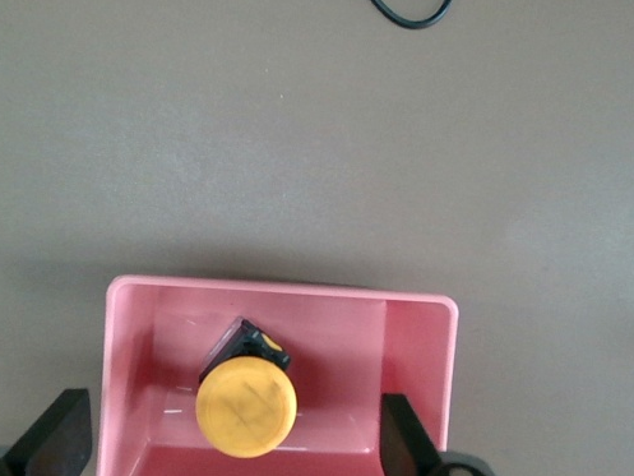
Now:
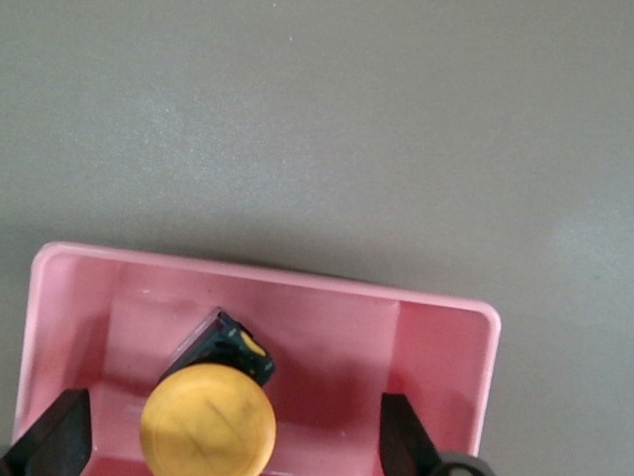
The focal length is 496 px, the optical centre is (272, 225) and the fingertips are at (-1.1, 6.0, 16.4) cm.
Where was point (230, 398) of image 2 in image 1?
[261, 380]
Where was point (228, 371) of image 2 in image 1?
[258, 361]
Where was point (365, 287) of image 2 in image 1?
[357, 291]
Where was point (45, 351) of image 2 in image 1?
[118, 357]
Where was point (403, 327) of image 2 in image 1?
[390, 320]
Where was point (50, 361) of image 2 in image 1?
[120, 365]
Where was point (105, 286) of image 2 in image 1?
[149, 306]
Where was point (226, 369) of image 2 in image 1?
[256, 359]
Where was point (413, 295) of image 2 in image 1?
[396, 294]
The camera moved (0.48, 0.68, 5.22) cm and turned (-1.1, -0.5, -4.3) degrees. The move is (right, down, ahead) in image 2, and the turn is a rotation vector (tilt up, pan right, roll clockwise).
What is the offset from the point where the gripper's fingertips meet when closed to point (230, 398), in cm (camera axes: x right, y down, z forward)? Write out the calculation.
Same point in image 1: (261, 380)
Lens distortion: small
Corrected for the turn = (261, 380) rotated by (1.1, 0.5, 4.3) degrees = (254, 368)
Parallax in y = 368 - 398 = -30 px
Pixels from centre = 368 - 225 = 143 px
Depth = (focal length * move down - pixels from centre * move ahead) / parallax = (496 * 0.68 - 143 * 5.22) / (-30) = (337.28 - 746.46) / (-30) = -409.18 / (-30) = 13.6 cm
Right of the camera = (x - centre x) * depth / focal length = (230 - 272) * 13.6 / 496 = -1.2 cm
Down from the camera = (y - centre y) * depth / focal length = (398 - 225) * 13.6 / 496 = 4.7 cm
From the fingertips = (right, down, depth) - fingertips = (-1.2, 4.7, 13.6) - (-1.1, 6.0, 16.4) = (-0.1, -1.3, -2.8) cm
Between the fingers? maybe
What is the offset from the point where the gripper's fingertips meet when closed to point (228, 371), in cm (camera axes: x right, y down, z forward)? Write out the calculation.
Same point in image 1: (258, 361)
Lens distortion: small
Corrected for the turn = (258, 361) rotated by (1.1, 0.5, 4.3) degrees = (253, 350)
Parallax in x = 253 - 228 = 25 px
Pixels from centre = 253 - 272 = -19 px
Depth = (focal length * move right - pixels from centre * move ahead) / parallax = (496 * 0.48 - (-19) * 5.22) / 25 = (238.08 - (-99.18)) / 25 = 337.26 / 25 = 13.5 cm
Right of the camera = (x - centre x) * depth / focal length = (228 - 272) * 13.5 / 496 = -1.2 cm
Down from the camera = (y - centre y) * depth / focal length = (371 - 225) * 13.5 / 496 = 4.0 cm
From the fingertips = (right, down, depth) - fingertips = (-1.2, 4.0, 13.5) - (-1.1, 6.0, 16.4) = (-0.1, -2.0, -2.9) cm
Between the fingers? no
